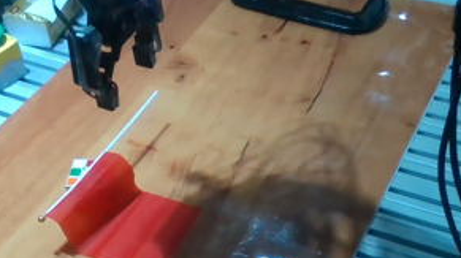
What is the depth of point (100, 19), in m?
0.737
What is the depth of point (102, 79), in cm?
77.2
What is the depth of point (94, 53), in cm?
73.6
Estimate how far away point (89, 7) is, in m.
0.731
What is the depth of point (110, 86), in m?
0.786
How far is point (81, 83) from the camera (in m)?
0.763
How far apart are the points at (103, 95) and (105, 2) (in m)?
0.105
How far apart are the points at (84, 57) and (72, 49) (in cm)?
1.6
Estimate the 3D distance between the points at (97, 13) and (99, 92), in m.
0.090
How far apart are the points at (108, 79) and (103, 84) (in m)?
0.009
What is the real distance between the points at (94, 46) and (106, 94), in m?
0.070
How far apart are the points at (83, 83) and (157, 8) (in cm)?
13.6
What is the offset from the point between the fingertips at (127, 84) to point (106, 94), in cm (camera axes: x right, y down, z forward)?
-1.6, 2.0, -4.7
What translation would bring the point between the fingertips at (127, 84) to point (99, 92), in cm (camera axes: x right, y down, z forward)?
-2.4, 1.9, -5.1
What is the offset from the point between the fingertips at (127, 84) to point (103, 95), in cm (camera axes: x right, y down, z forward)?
-1.9, 2.3, -5.2
